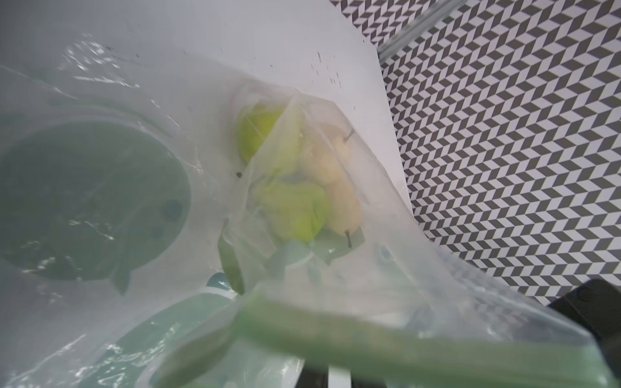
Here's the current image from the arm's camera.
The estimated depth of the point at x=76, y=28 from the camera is 0.171 m.
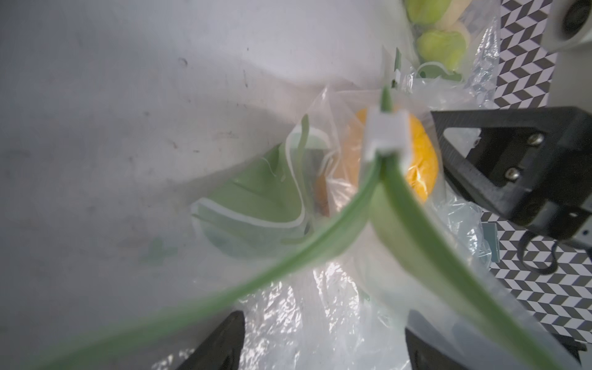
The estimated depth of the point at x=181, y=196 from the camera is 0.085 m.
